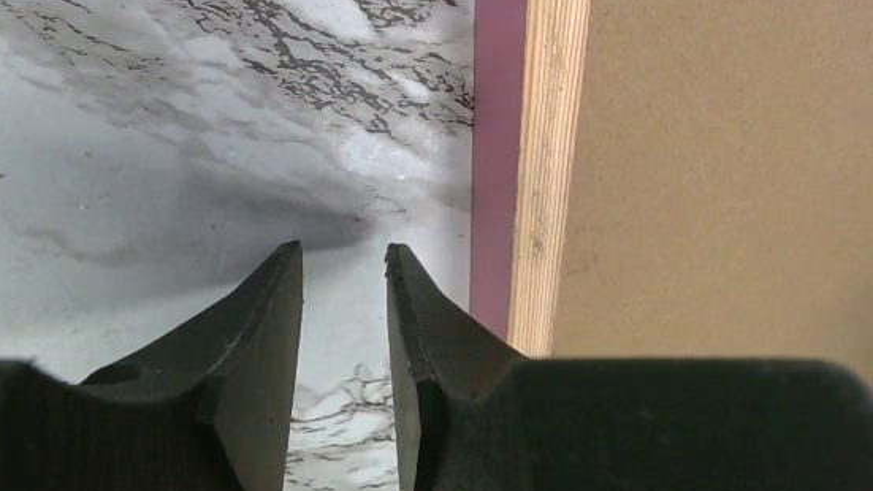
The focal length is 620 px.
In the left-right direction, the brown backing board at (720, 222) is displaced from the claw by 12cm right.
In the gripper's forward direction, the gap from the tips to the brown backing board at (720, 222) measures 4cm.
